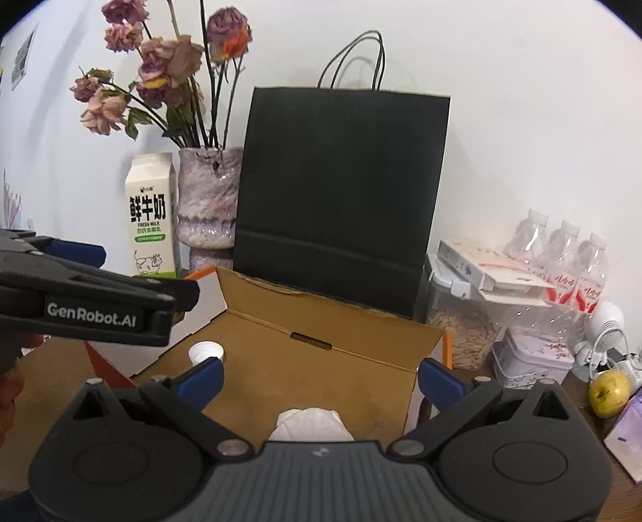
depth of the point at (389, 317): 335 mm.
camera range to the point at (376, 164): 303 mm.
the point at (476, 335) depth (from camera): 339 mm.
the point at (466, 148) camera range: 357 mm.
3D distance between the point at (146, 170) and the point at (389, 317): 400 mm.
